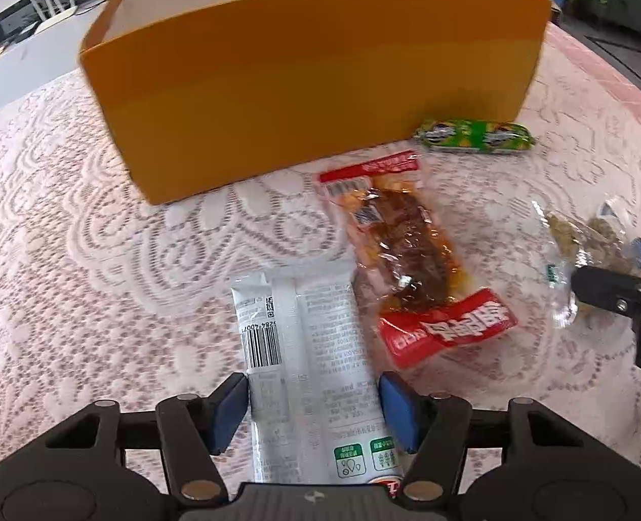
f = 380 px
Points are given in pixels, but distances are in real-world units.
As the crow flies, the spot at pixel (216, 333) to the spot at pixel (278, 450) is 7.0 cm.
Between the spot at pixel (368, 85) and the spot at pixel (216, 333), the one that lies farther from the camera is the spot at pixel (368, 85).
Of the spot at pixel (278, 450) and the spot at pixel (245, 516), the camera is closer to the spot at pixel (245, 516).
